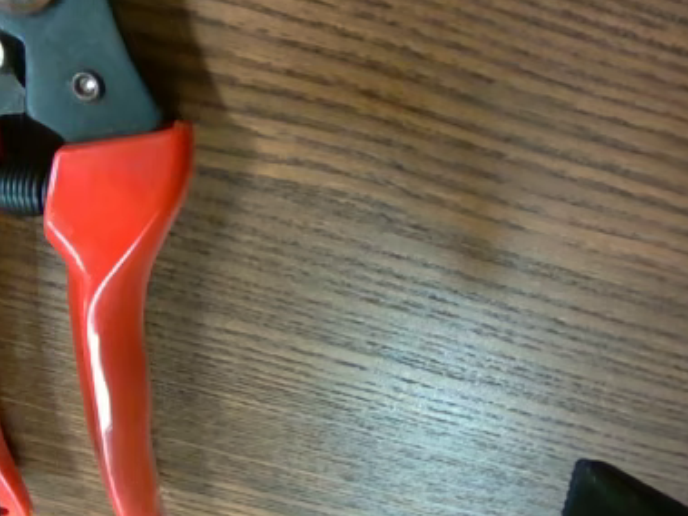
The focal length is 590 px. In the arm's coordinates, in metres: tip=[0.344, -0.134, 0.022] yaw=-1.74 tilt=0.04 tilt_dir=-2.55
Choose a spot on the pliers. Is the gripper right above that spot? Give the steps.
Pliers: pixel (19, 128)
Going straight down, the gripper lands at: (277, 364)
Offset right in the picture: about -0.043 m
Offset up in the picture: about 0.051 m
Picture right, in the arm's axes = (cos(yaw), sin(yaw)) = (cos(-1.74), sin(-1.74)) = (-0.168, -0.986)
Picture up, in the arm's axes = (-sin(yaw), cos(yaw)) = (0.986, -0.168)
Move = offset right * picture right + offset up * picture up = -0.043 * (-0.168, -0.986) + 0.051 * (0.986, -0.168) = (0.058, 0.034) m
Target = tip + move = (0.344, -0.134) + (0.058, 0.034) = (0.402, -0.100) m
Length of the move = sqrt(0.058^2 + 0.034^2) = 0.067 m
Lined up (within 0.02 m)? 0.067 >= 0.02, so no
